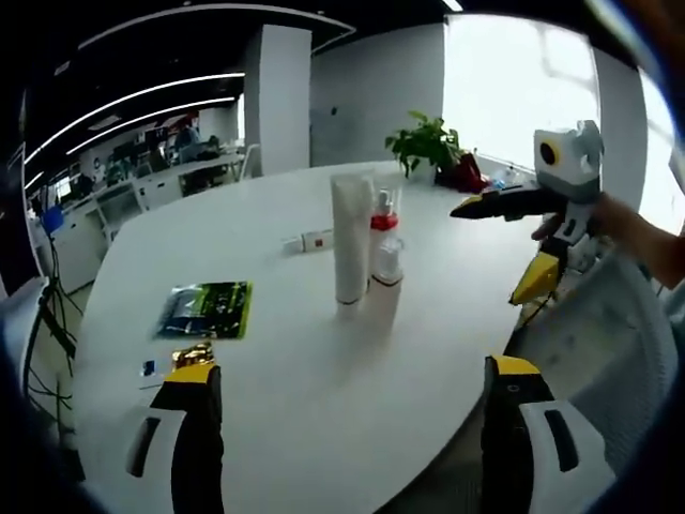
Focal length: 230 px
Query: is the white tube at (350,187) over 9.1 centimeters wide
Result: No
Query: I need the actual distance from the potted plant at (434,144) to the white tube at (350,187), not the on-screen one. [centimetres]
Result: roughly 88.4 centimeters
